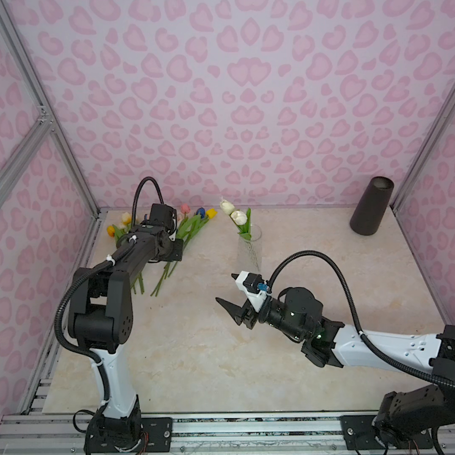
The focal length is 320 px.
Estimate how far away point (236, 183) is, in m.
1.18
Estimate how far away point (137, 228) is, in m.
0.73
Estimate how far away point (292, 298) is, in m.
0.60
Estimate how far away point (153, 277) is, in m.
1.03
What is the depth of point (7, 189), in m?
0.75
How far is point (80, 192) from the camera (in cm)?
115.5
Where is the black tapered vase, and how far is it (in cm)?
(369, 211), 107.9 cm
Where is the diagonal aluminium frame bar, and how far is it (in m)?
(1, 178), 0.746 m
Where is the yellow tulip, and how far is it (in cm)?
(209, 215), 117.7 cm
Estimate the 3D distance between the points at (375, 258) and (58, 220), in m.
1.07
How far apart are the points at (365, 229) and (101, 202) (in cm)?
100.4
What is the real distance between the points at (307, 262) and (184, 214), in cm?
46.2
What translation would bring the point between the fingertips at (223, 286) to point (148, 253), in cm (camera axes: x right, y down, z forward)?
-16.2, -8.3, -5.9
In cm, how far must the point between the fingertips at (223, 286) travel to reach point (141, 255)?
21.0
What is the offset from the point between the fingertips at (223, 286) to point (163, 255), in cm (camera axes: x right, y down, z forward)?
-16.5, -6.8, 11.3
